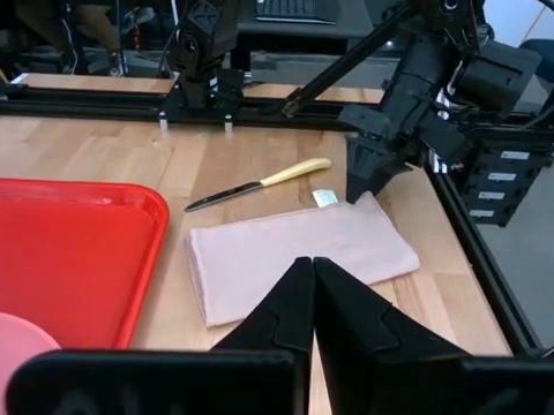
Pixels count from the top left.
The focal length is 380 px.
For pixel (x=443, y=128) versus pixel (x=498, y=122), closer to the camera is pixel (x=443, y=128).
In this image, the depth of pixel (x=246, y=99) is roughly 662 mm.
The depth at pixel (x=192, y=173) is 527 mm.
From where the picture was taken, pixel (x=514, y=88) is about 400 mm away.
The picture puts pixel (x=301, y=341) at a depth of 62 mm.
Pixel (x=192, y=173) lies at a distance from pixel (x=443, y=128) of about 326 mm.
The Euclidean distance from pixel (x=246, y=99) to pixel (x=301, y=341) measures 639 mm.
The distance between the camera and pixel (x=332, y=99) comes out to 704 mm.
